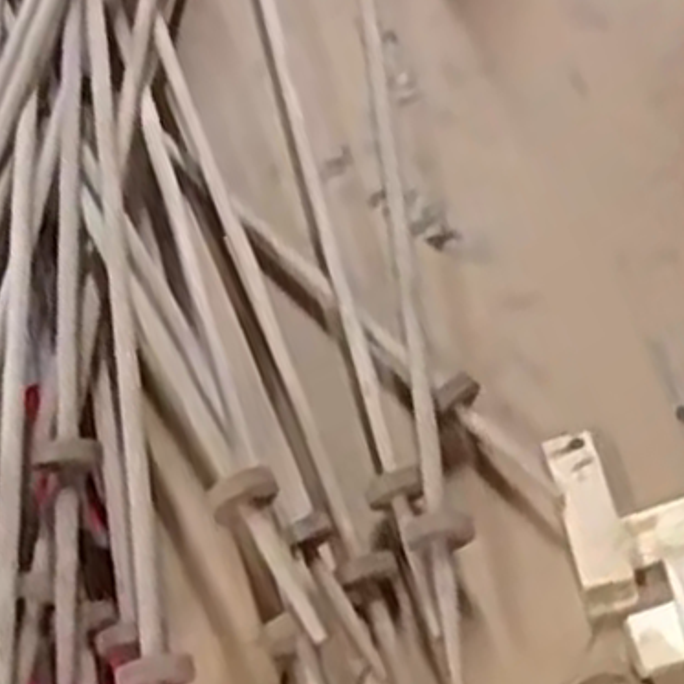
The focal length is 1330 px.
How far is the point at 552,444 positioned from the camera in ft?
2.29

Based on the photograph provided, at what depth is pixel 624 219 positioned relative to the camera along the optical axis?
0.75 meters

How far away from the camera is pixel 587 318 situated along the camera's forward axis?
0.73 metres

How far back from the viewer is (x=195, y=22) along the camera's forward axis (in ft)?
2.68

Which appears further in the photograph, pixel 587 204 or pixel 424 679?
pixel 587 204

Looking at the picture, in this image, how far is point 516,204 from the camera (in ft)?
2.52

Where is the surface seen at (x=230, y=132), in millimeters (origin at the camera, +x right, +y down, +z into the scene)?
(-65, -122, 785)

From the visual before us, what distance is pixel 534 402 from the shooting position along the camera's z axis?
28.08 inches

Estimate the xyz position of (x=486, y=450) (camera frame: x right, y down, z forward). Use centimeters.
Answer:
(7.7, 5.7, 70.4)

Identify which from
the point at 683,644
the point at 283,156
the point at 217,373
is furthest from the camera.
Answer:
the point at 283,156

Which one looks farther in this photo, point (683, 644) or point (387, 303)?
point (387, 303)

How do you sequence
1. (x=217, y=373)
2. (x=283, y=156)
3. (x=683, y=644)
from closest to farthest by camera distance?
(x=683, y=644)
(x=217, y=373)
(x=283, y=156)

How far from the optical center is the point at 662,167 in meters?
0.76

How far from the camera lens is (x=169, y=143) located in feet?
2.58

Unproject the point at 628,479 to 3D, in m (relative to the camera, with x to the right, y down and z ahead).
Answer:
(0.148, 0.072, 0.687)

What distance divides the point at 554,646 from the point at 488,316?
18.3cm

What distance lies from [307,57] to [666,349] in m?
0.28

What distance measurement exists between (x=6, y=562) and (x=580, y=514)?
278 mm

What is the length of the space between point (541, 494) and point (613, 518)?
0.126 ft

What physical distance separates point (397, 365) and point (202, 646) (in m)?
0.18

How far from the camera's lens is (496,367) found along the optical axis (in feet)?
2.38

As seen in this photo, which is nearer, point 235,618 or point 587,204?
point 235,618

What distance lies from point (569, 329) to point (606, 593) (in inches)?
5.81
